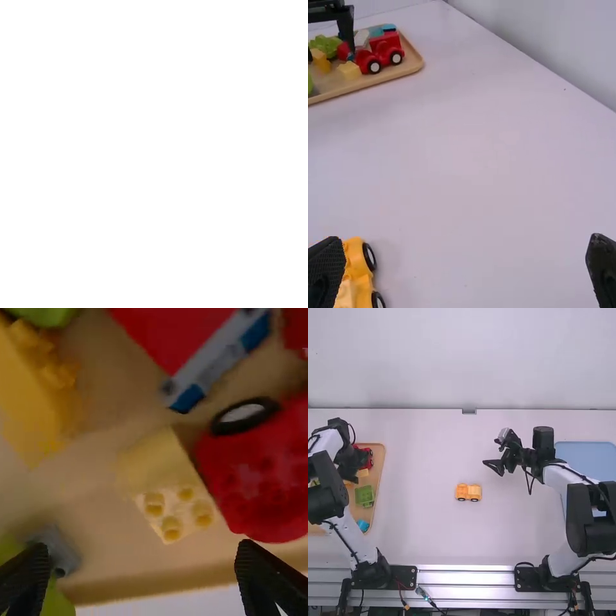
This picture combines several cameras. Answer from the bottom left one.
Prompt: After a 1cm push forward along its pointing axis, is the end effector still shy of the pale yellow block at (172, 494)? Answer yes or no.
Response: Yes.

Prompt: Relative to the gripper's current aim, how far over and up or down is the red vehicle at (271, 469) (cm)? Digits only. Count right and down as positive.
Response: (+5.2, -2.6)

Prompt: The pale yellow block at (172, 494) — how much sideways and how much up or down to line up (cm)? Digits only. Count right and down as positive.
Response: (+1.4, -0.9)

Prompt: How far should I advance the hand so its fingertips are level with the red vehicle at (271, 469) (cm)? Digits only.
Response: 2.0

